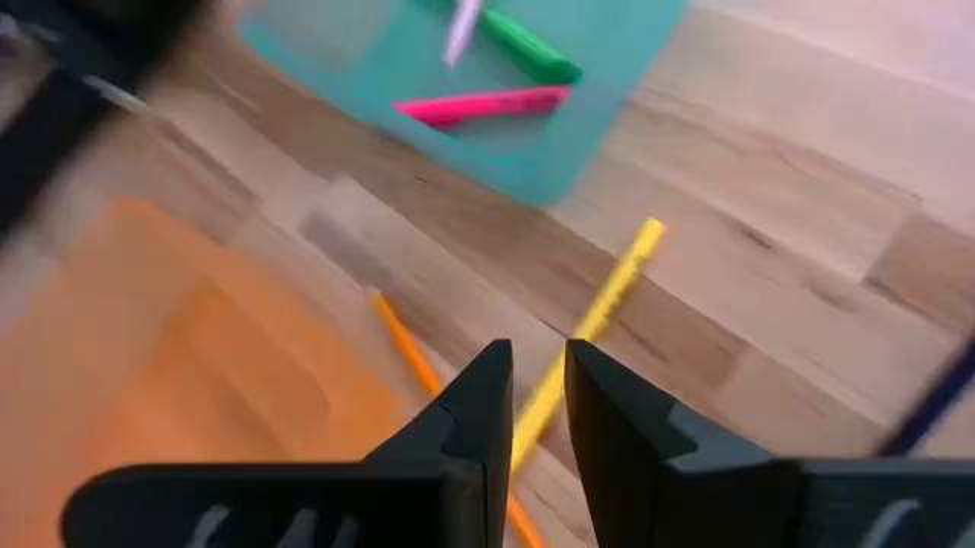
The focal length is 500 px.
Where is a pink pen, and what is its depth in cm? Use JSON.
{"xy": [445, 111], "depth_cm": 27.5}
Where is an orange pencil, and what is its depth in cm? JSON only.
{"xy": [404, 341], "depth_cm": 24.5}
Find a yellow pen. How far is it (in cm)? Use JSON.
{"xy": [543, 402], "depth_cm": 21.3}
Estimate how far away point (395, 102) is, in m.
0.294
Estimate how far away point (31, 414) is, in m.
0.271
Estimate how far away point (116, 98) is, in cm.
36.9
